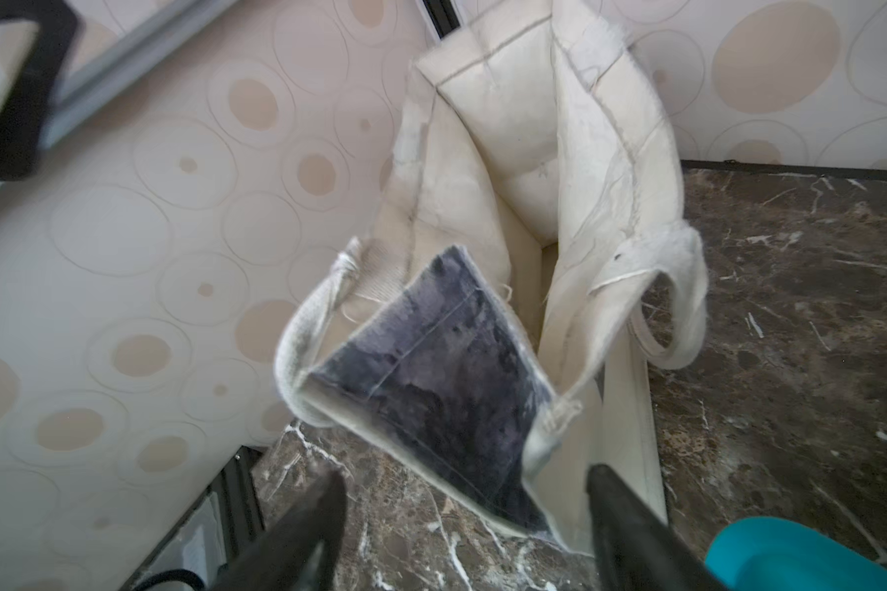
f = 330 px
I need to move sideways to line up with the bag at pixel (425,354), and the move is 1.7 centimeters left.
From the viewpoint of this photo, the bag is 14.9 centimeters away.
